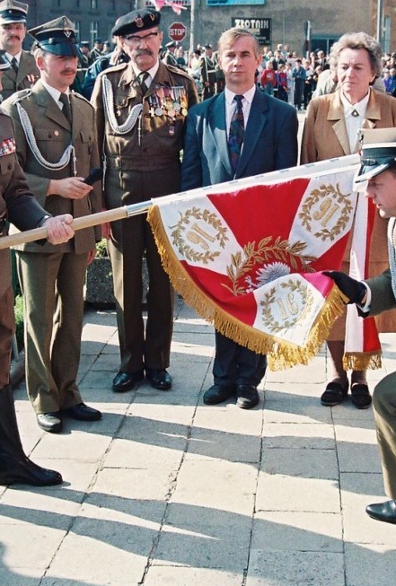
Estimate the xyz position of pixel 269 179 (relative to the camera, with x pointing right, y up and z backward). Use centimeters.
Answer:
(39, 62, -549)

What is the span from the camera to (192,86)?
21.0ft

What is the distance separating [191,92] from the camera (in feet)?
21.0

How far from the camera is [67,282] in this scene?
5.87 m

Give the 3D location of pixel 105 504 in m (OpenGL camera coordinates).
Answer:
(-0.45, -1.02, -4.92)

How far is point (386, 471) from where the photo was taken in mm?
4675

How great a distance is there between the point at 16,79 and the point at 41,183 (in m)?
2.57

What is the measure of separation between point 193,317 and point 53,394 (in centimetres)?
264

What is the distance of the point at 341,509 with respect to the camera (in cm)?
487

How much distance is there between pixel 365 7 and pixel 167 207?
1874 inches

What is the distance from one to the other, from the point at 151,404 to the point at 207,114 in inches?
71.4

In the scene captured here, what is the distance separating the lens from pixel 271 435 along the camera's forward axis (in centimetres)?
579

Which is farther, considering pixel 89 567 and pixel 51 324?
pixel 51 324

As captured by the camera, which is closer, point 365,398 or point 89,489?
point 89,489

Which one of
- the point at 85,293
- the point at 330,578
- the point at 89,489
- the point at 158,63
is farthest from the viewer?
the point at 85,293

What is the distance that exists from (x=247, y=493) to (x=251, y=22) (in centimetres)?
4971

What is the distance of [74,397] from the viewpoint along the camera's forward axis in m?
5.99

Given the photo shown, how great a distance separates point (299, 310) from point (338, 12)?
48.3 meters

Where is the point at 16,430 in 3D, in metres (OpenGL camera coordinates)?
(-0.92, -0.70, -5.14)

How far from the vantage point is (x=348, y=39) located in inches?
235

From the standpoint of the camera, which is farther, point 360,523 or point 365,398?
point 365,398

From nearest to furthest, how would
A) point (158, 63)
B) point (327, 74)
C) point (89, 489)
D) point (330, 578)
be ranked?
point (330, 578) < point (89, 489) < point (158, 63) < point (327, 74)

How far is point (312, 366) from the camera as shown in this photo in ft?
23.2
